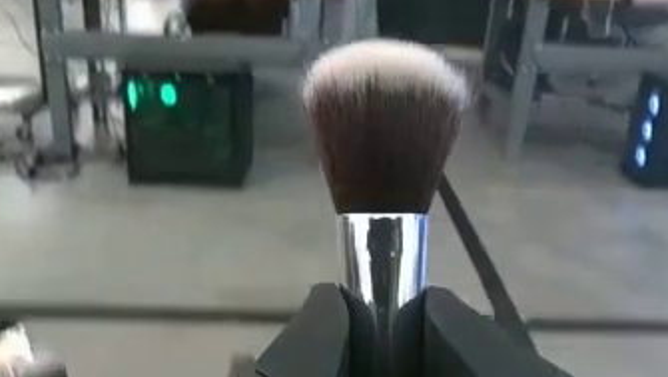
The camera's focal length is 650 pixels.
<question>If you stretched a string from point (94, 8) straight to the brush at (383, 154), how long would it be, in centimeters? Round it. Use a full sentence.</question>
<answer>In the real scene, point (94, 8) and the brush at (383, 154) are separated by 292 cm, point to point.</answer>
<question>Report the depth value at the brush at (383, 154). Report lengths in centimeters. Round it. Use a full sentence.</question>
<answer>The brush at (383, 154) is at a depth of 10 cm.</answer>
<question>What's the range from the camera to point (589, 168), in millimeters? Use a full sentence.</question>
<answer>Point (589, 168) is at a depth of 3038 mm.</answer>
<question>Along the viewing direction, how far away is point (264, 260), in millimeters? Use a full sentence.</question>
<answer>Point (264, 260) is at a depth of 2103 mm.</answer>
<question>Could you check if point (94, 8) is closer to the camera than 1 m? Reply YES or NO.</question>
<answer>NO.</answer>
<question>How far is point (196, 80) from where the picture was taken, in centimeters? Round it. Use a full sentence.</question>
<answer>The camera sees point (196, 80) at a depth of 247 cm.</answer>
